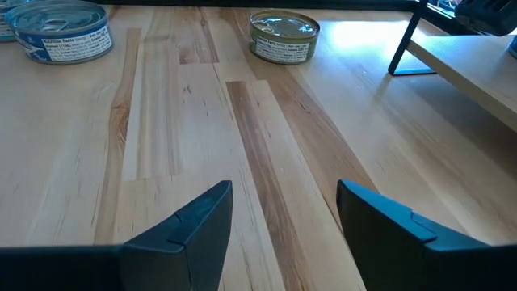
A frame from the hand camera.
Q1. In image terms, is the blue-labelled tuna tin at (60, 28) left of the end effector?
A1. Yep

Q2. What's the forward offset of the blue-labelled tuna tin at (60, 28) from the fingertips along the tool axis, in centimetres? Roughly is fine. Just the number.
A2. 17

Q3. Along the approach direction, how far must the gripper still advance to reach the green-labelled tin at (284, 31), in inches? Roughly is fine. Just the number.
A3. 9

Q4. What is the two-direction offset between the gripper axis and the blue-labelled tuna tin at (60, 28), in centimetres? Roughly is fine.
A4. left 20, then up 7

